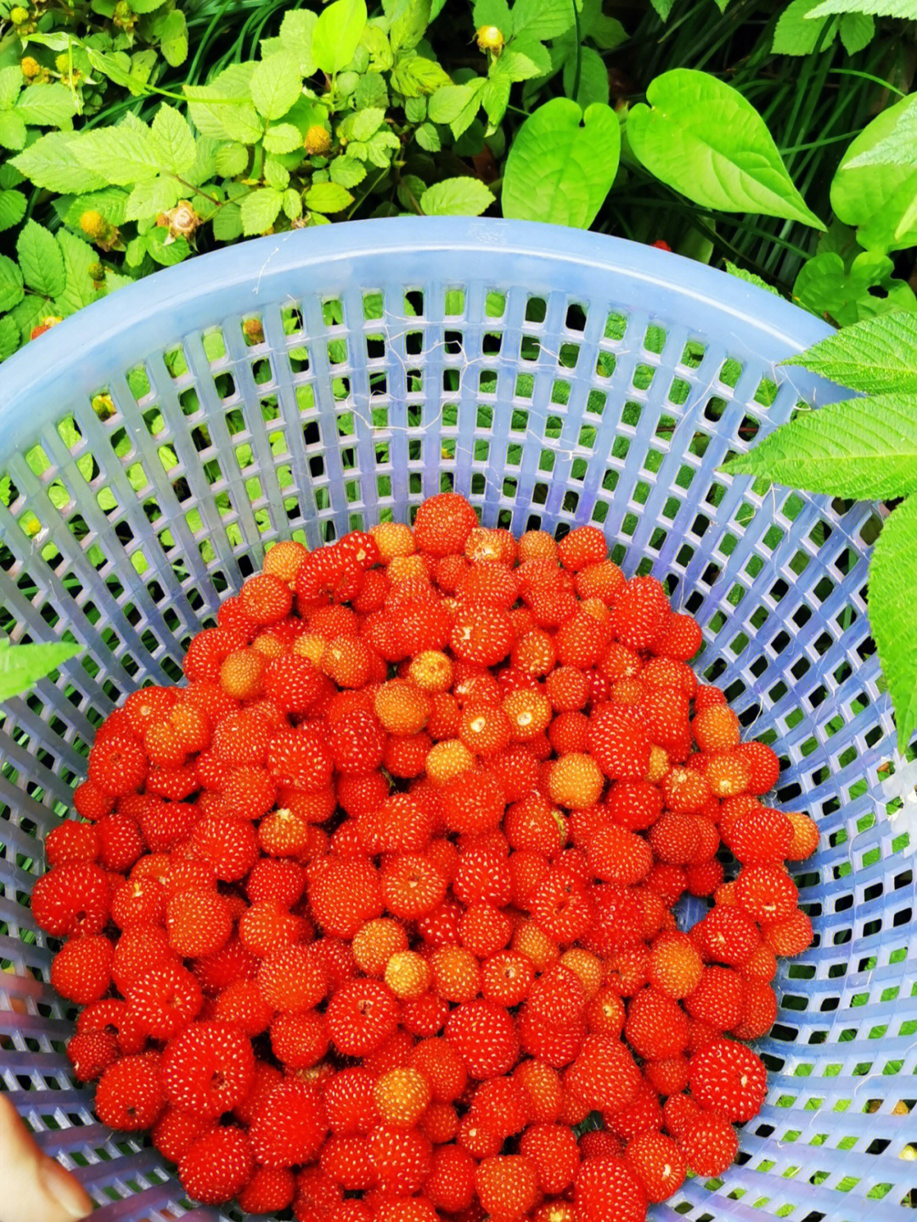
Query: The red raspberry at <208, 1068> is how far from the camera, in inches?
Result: ~12.6 in
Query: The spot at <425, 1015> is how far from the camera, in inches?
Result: ~13.0 in
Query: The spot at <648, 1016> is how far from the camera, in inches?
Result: ~13.3 in
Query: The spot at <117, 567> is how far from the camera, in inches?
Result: ~14.4 in
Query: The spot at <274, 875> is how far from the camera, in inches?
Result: ~13.6 in
